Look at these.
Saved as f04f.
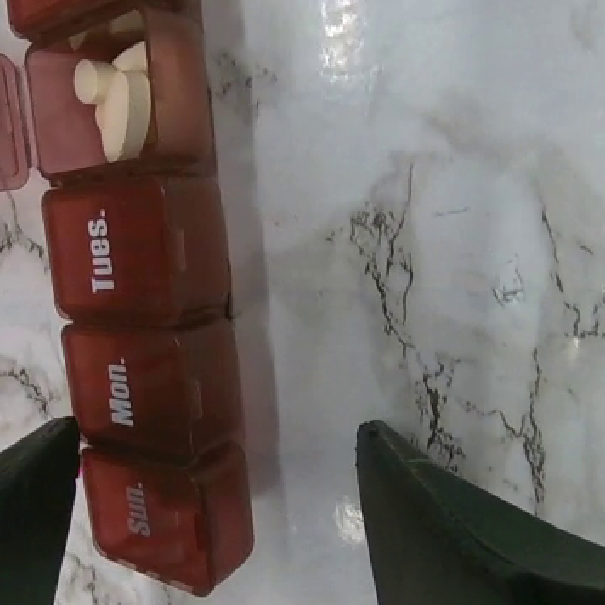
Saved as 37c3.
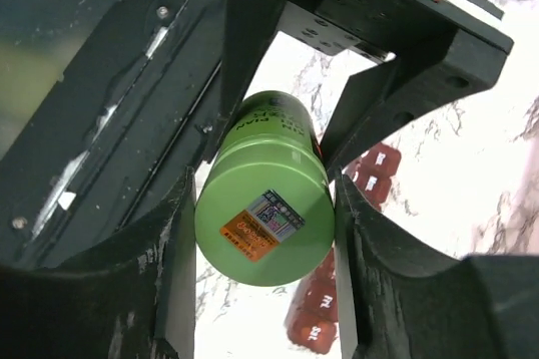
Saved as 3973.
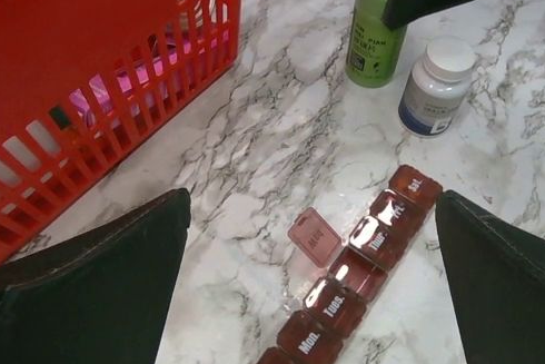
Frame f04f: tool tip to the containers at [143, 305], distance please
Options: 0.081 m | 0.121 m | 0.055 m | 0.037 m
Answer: 0.037 m
